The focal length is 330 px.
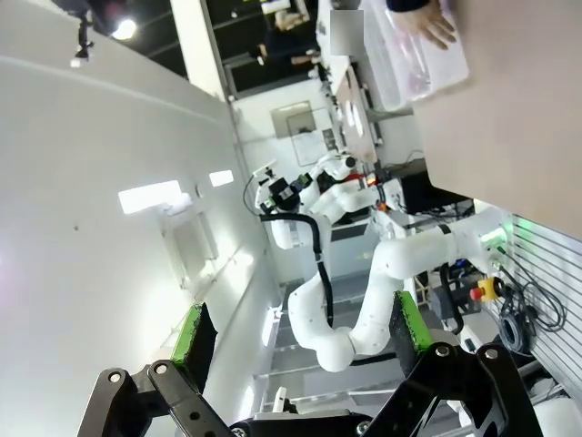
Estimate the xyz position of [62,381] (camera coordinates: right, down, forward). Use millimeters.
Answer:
(-1294, 869, 1359)

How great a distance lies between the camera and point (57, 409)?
1.244 m

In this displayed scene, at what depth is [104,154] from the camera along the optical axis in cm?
220.0

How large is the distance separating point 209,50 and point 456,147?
4718mm

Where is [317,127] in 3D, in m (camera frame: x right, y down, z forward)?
(0.358, -1.553, 5.110)

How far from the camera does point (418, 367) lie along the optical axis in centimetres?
9.1

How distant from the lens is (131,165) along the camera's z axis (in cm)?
253.5

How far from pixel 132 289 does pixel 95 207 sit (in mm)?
660

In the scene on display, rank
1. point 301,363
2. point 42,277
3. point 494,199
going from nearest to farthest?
1. point 494,199
2. point 42,277
3. point 301,363

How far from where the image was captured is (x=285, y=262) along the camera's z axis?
590.0 centimetres

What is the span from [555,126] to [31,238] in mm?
2158

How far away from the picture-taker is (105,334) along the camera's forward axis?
1828 millimetres

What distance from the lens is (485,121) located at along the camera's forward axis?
1.884ft

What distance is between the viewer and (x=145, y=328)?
2.236m

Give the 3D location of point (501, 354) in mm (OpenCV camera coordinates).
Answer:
(65, 41, 84)

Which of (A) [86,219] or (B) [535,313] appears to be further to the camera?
(A) [86,219]

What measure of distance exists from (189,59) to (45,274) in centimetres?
409.3

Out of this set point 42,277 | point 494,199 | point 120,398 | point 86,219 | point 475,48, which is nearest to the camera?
point 120,398

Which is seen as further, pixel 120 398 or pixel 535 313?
pixel 535 313

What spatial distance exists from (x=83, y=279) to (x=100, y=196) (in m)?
0.649

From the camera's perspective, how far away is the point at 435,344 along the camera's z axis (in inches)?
3.79

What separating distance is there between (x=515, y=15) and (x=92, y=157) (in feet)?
8.229
